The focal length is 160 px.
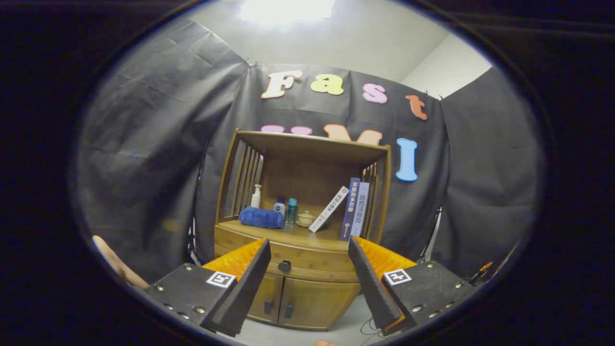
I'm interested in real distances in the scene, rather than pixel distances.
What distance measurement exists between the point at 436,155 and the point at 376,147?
774 mm

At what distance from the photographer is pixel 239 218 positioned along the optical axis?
1.773ft

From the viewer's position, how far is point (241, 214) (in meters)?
0.543

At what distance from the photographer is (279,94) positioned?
100.6cm

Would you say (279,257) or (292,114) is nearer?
(279,257)

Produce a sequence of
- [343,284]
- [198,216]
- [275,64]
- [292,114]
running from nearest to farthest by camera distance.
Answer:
[343,284]
[198,216]
[292,114]
[275,64]

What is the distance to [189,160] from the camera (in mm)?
708

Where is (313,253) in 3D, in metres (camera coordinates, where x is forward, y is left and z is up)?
(0.421, -0.005, -0.252)

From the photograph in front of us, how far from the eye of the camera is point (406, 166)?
0.868 meters

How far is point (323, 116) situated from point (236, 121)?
0.584 m

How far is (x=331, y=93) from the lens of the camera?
1009 mm

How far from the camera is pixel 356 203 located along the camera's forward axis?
55.0 cm

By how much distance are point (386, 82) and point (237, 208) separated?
161.0 cm

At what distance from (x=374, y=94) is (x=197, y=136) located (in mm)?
1315

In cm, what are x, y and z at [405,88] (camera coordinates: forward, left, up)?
(105.4, -90.1, 100.3)

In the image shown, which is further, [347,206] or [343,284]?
[347,206]

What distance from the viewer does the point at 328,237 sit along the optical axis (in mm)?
573

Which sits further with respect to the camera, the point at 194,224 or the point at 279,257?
the point at 194,224

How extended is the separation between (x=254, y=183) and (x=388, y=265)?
0.807 metres

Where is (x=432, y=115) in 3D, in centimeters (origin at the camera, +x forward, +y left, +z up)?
(96.3, -106.4, 64.4)

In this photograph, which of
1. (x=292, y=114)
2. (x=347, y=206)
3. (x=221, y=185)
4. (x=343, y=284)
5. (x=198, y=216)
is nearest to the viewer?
(x=343, y=284)

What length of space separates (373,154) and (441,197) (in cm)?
79.4

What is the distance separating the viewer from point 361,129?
3.057 feet
